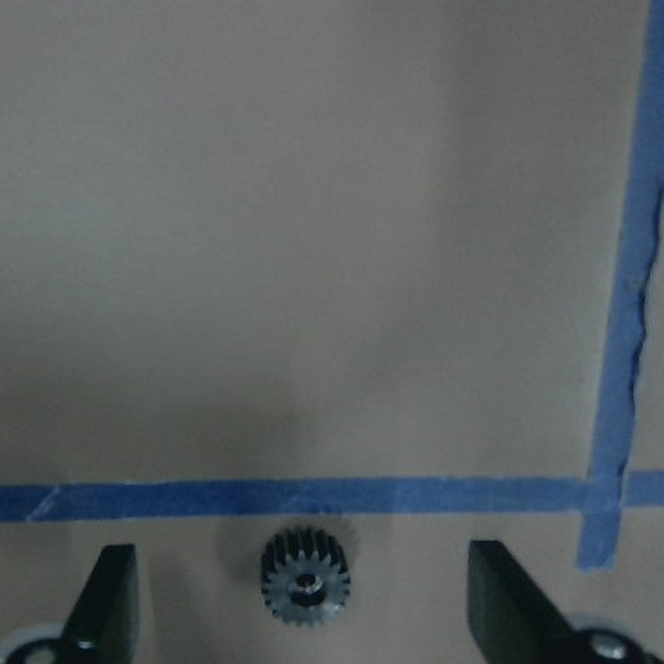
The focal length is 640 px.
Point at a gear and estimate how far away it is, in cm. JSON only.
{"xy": [306, 577], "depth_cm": 15.7}
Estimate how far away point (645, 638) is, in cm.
17.1
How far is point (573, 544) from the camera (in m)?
0.164
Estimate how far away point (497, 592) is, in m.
0.127
